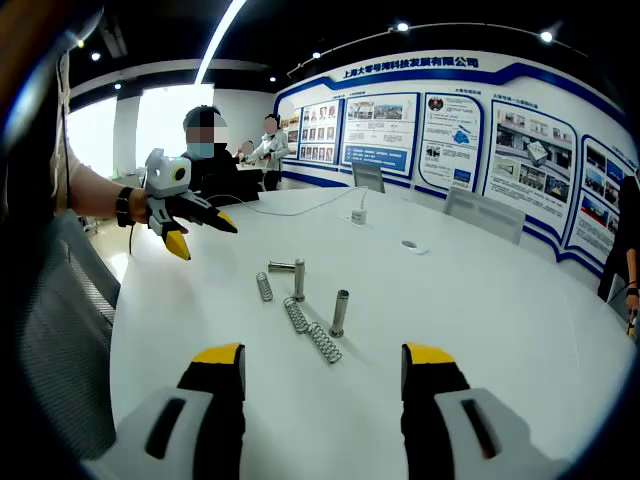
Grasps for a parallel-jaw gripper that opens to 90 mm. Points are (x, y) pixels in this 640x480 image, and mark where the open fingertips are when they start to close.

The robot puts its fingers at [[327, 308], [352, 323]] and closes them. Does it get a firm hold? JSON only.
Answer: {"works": true}

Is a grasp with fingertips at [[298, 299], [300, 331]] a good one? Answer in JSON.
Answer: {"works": false, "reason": "misses"}

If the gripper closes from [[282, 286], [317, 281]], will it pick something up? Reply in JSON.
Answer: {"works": true}

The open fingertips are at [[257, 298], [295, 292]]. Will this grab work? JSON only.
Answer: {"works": false, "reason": "misses"}

